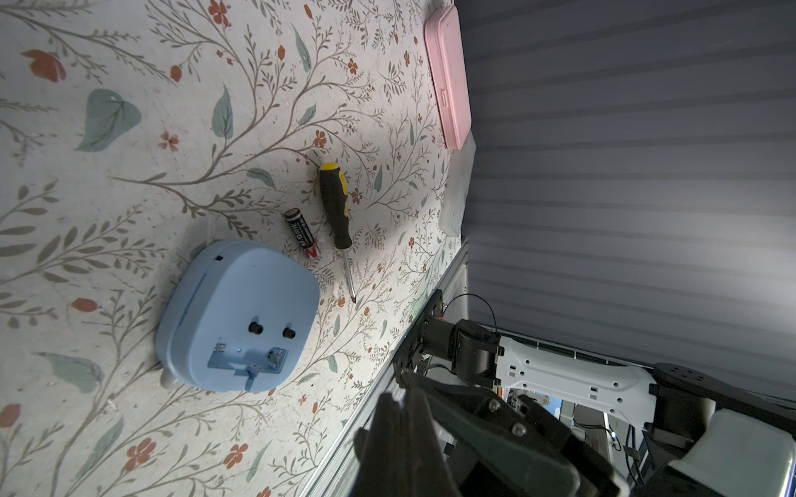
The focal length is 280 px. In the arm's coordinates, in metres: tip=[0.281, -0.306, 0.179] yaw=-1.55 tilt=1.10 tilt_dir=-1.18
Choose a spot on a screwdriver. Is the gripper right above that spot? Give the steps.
Screwdriver: at (336, 211)
Where the gripper would land: (202, 330)
Offset right in the image: about 0.131 m
Offset up in the image: about 0.059 m
Image right, in the arm's axes = (cos(yaw), sin(yaw)) = (cos(-1.55), sin(-1.55)) = (0.021, -1.000)
Image up, in the arm's axes = (-sin(yaw), cos(yaw)) = (1.000, 0.021)
Move = offset right * image right + offset up * image up = 0.131 * (0.021, -1.000) + 0.059 * (1.000, 0.021) = (0.062, -0.130) m
Target = tip + move = (0.281, -0.306) + (0.062, -0.130) = (0.343, -0.436) m
Distance to move = sqrt(0.062^2 + (-0.130)^2) = 0.144 m
Lined up (within 0.02 m)? 0.144 >= 0.02, so no
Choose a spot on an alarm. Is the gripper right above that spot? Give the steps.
Alarm: at (241, 314)
Where the gripper would land: (202, 330)
Offset right in the image: about 0.023 m
Offset up in the image: about 0.002 m
Image right, in the arm's axes = (cos(yaw), sin(yaw)) = (cos(-1.55), sin(-1.55)) = (0.021, -1.000)
Image up, in the arm's axes = (-sin(yaw), cos(yaw)) = (1.000, 0.021)
Move = offset right * image right + offset up * image up = 0.023 * (0.021, -1.000) + 0.002 * (1.000, 0.021) = (0.002, -0.023) m
Target = tip + move = (0.281, -0.306) + (0.002, -0.023) = (0.283, -0.329) m
Distance to move = sqrt(0.002^2 + (-0.023)^2) = 0.023 m
Lined up (within 0.02 m)? 0.023 >= 0.02, so no
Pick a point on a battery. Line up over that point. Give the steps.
Battery: at (302, 234)
Where the gripper would land: (202, 330)
Offset right in the image: about 0.097 m
Offset up in the image: about 0.041 m
Image right, in the arm's axes = (cos(yaw), sin(yaw)) = (cos(-1.55), sin(-1.55)) = (0.021, -1.000)
Image up, in the arm's axes = (-sin(yaw), cos(yaw)) = (1.000, 0.021)
Move = offset right * image right + offset up * image up = 0.097 * (0.021, -1.000) + 0.041 * (1.000, 0.021) = (0.043, -0.096) m
Target = tip + move = (0.281, -0.306) + (0.043, -0.096) = (0.324, -0.402) m
Distance to move = sqrt(0.043^2 + (-0.096)^2) = 0.105 m
Already lined up (within 0.02 m)? 0.105 >= 0.02, so no
